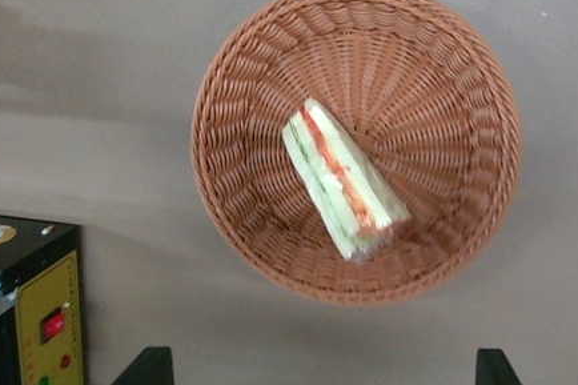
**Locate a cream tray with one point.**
No cream tray in view

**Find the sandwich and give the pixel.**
344,183

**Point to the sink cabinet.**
Sink cabinet not found

